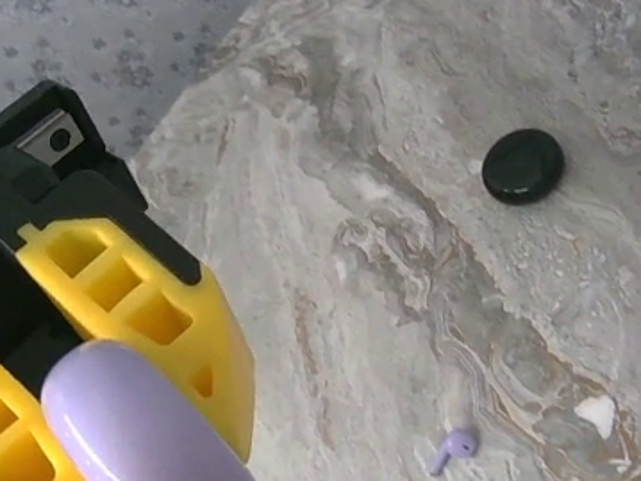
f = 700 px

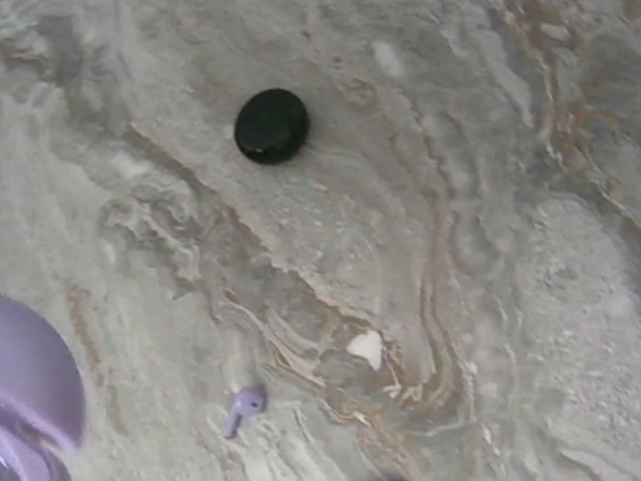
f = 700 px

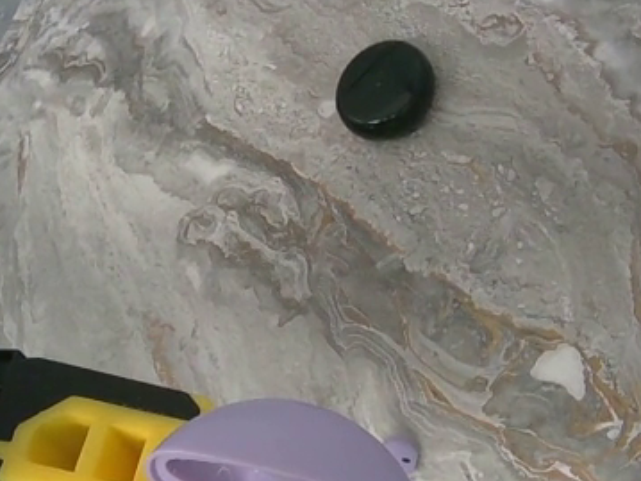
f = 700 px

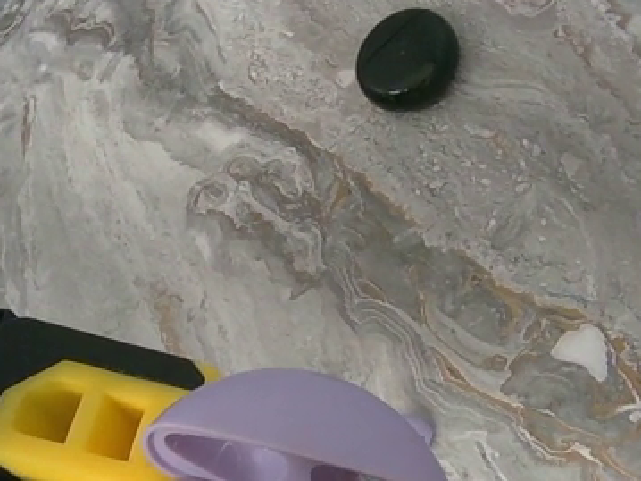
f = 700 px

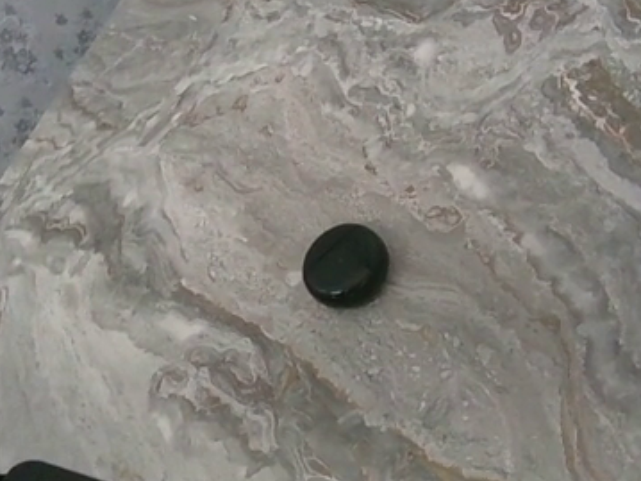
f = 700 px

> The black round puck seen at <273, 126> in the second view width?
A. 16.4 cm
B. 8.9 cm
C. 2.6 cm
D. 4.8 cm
D.
